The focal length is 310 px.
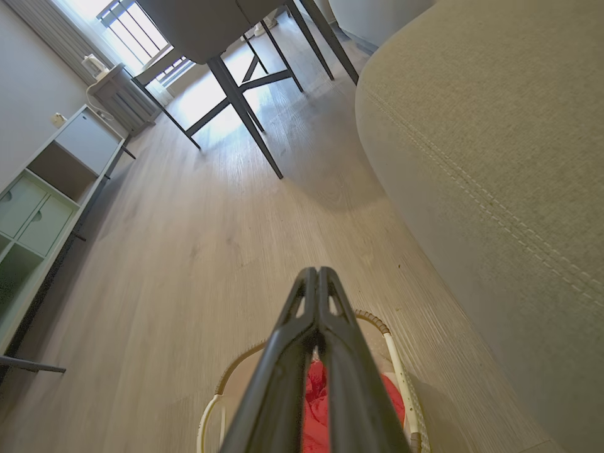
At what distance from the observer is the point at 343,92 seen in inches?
47.65

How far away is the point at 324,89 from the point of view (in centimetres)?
133.8

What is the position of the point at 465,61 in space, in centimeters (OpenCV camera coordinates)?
(15.4, -15.5, 28.0)

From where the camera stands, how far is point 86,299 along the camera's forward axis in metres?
1.40

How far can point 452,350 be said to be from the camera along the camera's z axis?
46.3 cm

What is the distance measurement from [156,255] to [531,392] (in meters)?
1.29

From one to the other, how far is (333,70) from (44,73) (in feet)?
9.39

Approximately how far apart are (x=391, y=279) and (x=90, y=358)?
1072mm

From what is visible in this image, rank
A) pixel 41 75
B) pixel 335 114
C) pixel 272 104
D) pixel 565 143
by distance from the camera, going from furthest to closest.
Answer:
pixel 41 75 → pixel 272 104 → pixel 335 114 → pixel 565 143

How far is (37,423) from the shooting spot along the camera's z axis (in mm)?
1014

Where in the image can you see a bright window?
(130, 29)

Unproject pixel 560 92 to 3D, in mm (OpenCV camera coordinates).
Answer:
(174, -91, 197)

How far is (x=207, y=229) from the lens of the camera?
115.9 cm

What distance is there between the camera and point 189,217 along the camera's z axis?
51.51 inches

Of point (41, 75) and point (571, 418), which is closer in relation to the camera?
point (571, 418)

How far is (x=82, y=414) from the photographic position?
2.961ft

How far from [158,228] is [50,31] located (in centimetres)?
290.0

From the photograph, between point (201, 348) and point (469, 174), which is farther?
point (201, 348)
